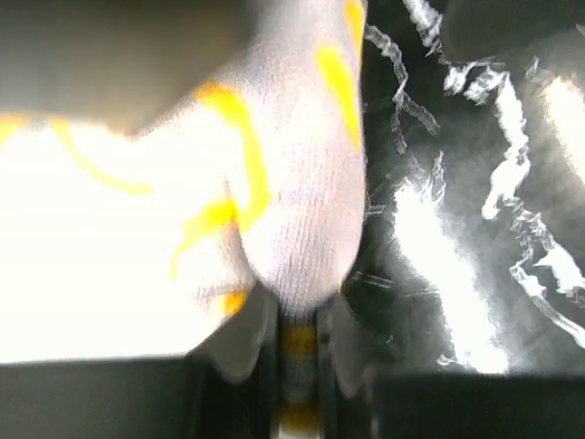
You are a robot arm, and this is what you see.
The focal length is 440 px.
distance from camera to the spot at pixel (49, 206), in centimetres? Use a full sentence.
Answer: The spot at pixel (49, 206) has a depth from the camera of 16.7 centimetres.
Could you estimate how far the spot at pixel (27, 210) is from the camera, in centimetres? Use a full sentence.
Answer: The depth of the spot at pixel (27, 210) is 16.9 centimetres.
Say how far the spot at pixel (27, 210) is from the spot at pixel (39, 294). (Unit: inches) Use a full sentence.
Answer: As the crow flies, the spot at pixel (27, 210) to the spot at pixel (39, 294) is 1.3 inches.
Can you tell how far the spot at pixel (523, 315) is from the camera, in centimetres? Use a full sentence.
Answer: The distance from the camera to the spot at pixel (523, 315) is 15.7 centimetres.
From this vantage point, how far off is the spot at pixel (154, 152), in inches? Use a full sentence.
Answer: The range from the camera to the spot at pixel (154, 152) is 5.5 inches.
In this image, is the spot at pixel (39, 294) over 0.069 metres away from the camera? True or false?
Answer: true
